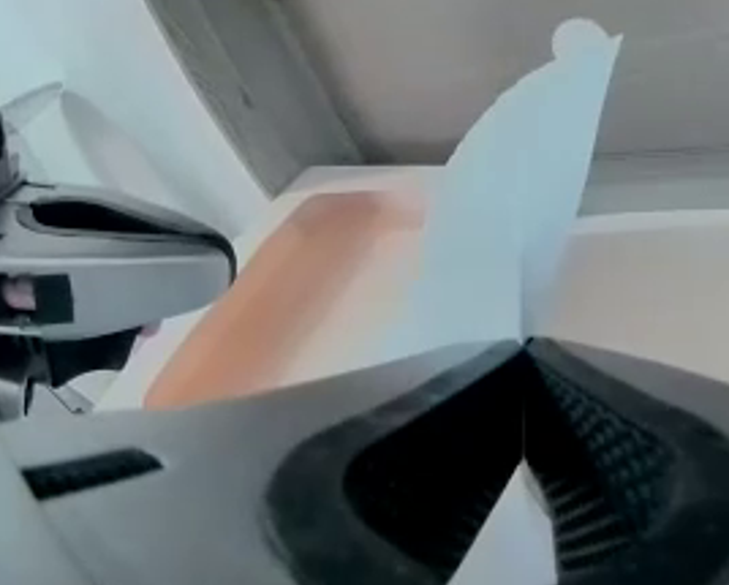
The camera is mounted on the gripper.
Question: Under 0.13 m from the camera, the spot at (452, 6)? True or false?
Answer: False

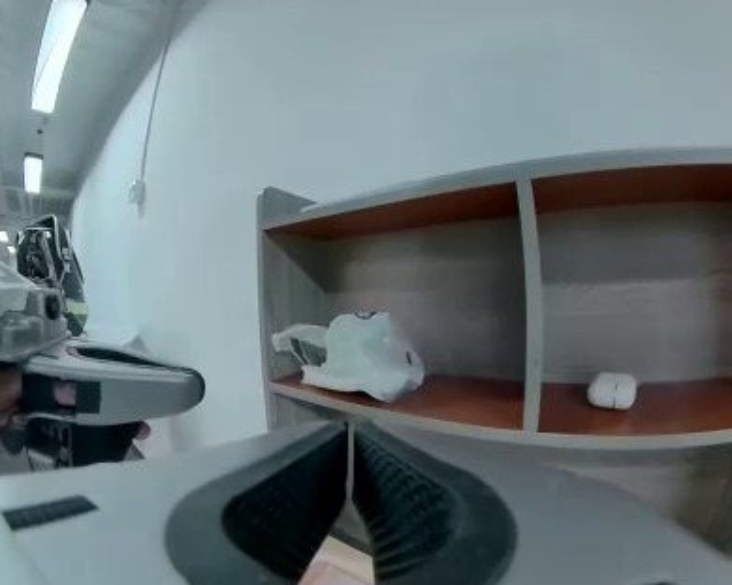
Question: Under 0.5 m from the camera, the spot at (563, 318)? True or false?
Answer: True

